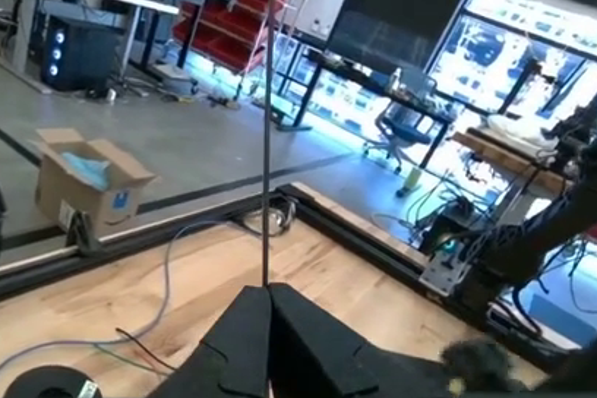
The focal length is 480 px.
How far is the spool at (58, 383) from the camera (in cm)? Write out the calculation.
Real size ≈ 5.8 cm
Edge pixels: (8, 385), (93, 382)
Size in pixels = sqrt((93 - 8)^2 + (385 - 382)^2) = 85 px
Depth = focal length * real size / size in pixels = 480 * 5.8 / 85 = 32.8 cm
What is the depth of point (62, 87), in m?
3.456
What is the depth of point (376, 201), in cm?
376.7
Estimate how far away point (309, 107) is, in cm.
494.4
